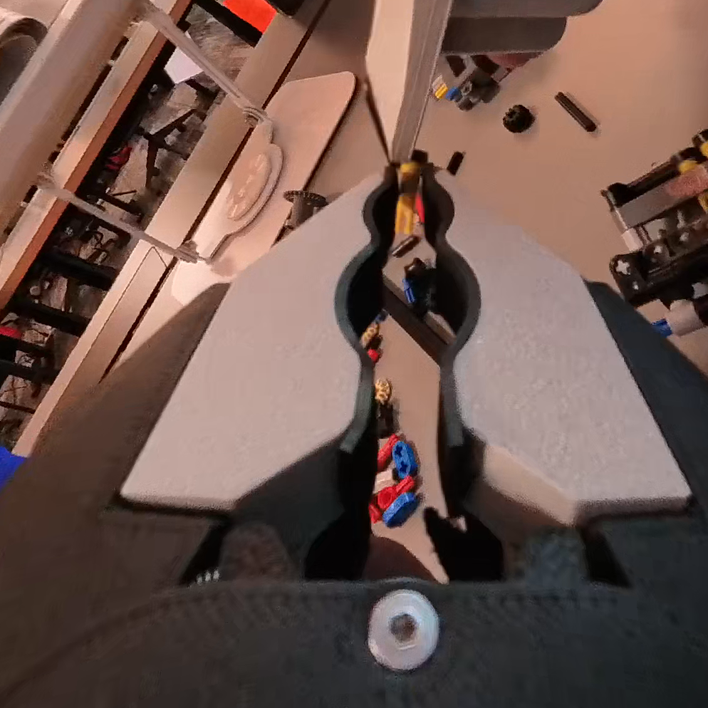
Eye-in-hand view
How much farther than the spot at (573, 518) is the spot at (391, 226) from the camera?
roughly 6 centimetres
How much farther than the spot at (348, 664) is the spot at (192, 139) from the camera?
roughly 381 centimetres
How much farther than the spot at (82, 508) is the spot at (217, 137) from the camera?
roughly 57 centimetres
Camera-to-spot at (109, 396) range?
roughly 8 centimetres
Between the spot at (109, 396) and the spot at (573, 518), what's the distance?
roughly 6 centimetres
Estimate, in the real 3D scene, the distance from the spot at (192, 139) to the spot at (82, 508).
roughly 423 centimetres
